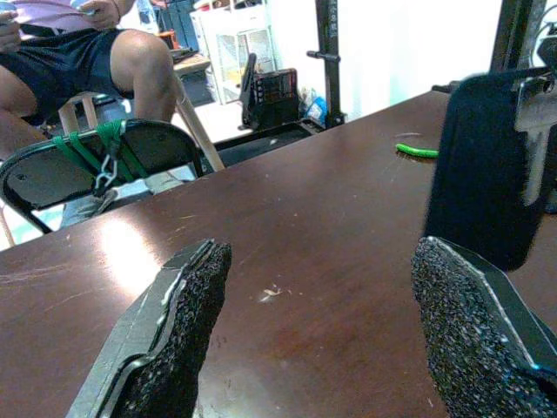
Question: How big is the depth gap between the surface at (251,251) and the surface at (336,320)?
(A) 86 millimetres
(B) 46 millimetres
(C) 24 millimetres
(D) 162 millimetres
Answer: A

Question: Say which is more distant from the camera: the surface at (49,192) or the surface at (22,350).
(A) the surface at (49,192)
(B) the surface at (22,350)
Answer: A

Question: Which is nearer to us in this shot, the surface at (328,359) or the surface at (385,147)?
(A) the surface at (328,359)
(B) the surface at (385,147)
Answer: A

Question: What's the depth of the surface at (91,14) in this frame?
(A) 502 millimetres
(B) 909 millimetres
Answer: B

